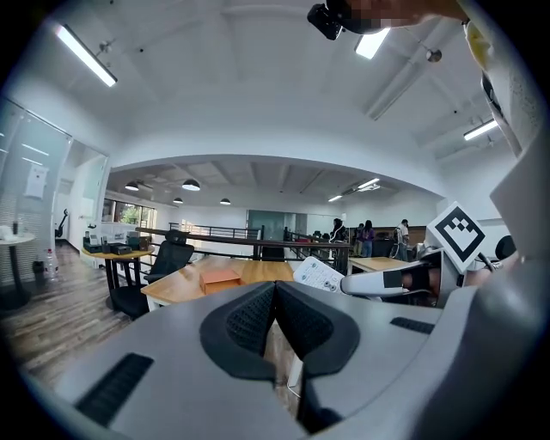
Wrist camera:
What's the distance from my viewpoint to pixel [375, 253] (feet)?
7 ft
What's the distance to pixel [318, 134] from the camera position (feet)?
6 ft
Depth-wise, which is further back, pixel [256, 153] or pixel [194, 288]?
pixel [256, 153]
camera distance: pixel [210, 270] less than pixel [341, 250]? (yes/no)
yes
